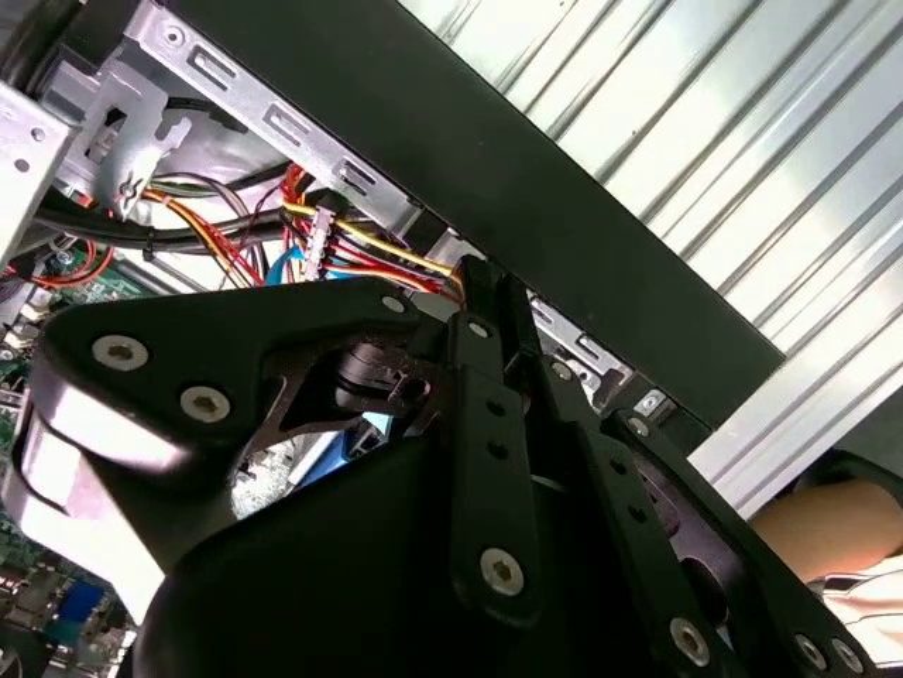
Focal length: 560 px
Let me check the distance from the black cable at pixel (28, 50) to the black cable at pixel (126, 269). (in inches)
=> 7.1
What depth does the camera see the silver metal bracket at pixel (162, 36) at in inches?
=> 5.4
